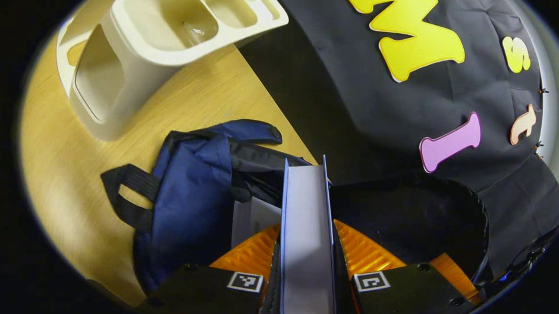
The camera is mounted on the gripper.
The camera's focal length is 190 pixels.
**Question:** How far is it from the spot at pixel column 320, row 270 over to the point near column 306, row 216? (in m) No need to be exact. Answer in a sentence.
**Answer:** I'd say 0.05 metres.

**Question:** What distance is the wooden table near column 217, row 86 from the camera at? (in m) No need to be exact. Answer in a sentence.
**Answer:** Its depth is about 0.35 metres.

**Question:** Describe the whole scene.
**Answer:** A gripper with orange fingers holds a thin, pale, upright object above a light wooden surface. A dark blue bag with black straps lies next to it, and a cream plastic holder with compartments sits at the top left. On the right, black material is decorated with colorful letter shapes.

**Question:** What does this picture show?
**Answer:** A fisheye view of a gripper holding a slim, pale object near a dark blue bag, with a cream plastic holder and black material bearing colorful letters around it.

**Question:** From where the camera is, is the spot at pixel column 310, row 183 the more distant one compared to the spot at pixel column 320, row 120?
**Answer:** No.

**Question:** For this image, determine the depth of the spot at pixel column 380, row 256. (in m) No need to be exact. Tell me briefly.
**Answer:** Around 0.08 metres.

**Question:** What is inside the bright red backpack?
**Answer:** The bag is dark blue, not red.

